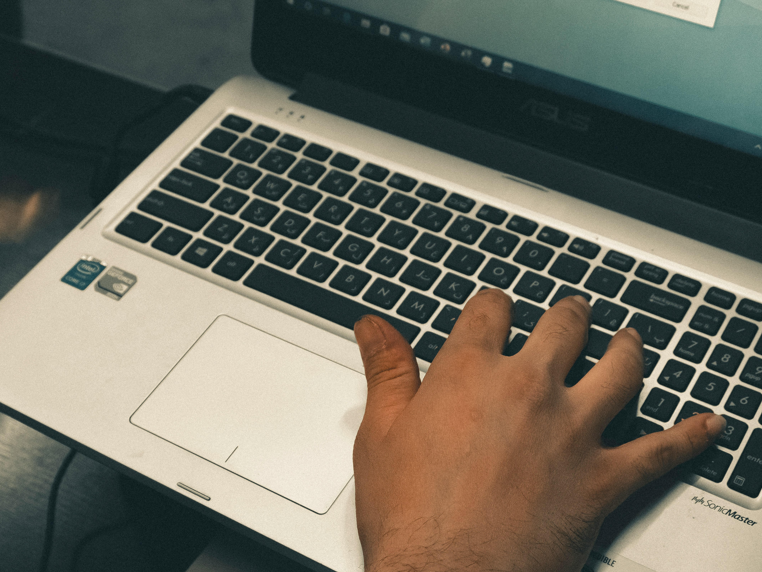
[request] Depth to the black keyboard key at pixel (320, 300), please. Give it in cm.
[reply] The black keyboard key at pixel (320, 300) sits about 47.9 cm away.
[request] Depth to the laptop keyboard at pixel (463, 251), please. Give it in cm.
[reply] The laptop keyboard at pixel (463, 251) sits about 49.2 cm away.
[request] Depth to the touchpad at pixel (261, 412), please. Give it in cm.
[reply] The touchpad at pixel (261, 412) sits about 44.8 cm away.
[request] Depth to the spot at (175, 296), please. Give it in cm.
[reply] The spot at (175, 296) sits about 48.5 cm away.
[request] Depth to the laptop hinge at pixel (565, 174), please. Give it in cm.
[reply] The laptop hinge at pixel (565, 174) sits about 52.5 cm away.
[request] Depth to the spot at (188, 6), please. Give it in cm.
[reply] The spot at (188, 6) sits about 66.8 cm away.
